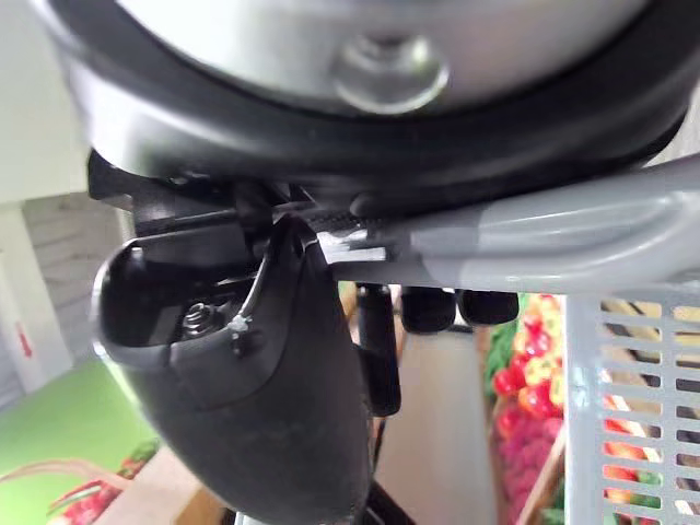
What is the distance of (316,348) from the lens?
0.067 meters

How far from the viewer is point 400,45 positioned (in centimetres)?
4.4

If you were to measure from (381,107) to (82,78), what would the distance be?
4.2 centimetres

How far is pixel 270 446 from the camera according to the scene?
0.063 meters

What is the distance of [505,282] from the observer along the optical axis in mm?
64

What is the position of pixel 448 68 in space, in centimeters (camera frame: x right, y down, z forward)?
(1.3, -2.8, 4.6)

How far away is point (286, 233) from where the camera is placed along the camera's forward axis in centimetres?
6.3

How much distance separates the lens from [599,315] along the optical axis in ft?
0.642

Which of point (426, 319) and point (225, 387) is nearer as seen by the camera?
point (225, 387)

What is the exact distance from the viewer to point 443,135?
0.053 metres

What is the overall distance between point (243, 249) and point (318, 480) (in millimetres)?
55

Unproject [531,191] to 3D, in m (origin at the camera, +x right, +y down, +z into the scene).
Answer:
(0.033, -0.014, 0.061)

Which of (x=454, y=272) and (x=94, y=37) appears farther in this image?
(x=454, y=272)

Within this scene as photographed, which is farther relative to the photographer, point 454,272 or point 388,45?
point 454,272

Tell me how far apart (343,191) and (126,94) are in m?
0.035

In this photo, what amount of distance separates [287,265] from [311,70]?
0.032 m

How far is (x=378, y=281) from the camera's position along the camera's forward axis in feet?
0.275
